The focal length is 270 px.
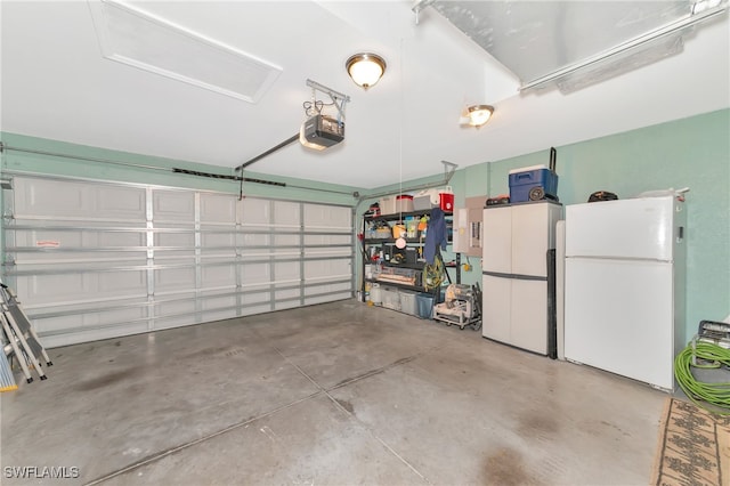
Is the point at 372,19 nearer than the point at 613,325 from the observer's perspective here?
Yes

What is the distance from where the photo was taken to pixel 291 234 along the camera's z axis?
5836 millimetres

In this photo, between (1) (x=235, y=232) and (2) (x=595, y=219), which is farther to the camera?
(1) (x=235, y=232)

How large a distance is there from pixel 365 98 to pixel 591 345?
11.8ft

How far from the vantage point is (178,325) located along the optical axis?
4633 mm

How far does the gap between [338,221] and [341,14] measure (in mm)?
5156

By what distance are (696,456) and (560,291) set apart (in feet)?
5.63

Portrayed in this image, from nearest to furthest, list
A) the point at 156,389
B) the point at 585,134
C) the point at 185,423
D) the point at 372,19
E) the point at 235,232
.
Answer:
the point at 372,19, the point at 185,423, the point at 156,389, the point at 585,134, the point at 235,232

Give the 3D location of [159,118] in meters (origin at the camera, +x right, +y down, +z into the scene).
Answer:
(-2.33, -1.42, 3.03)

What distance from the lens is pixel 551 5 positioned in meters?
1.37

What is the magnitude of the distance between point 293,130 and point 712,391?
486cm

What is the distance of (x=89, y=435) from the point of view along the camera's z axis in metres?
2.00

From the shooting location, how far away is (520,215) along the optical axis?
141 inches

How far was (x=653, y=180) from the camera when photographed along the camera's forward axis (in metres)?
3.20

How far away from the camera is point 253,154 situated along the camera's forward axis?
171 inches

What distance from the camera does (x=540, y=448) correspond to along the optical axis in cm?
186

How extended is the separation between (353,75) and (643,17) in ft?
5.58

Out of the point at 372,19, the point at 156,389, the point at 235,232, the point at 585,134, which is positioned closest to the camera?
the point at 372,19

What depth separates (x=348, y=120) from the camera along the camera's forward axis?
3.10m

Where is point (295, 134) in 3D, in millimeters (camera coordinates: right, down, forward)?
(-891, -1406, 3453)

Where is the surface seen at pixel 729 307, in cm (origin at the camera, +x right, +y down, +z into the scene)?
(370, 65, 272)

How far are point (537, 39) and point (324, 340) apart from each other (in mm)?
3907

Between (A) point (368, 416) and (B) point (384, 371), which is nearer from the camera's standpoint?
(A) point (368, 416)
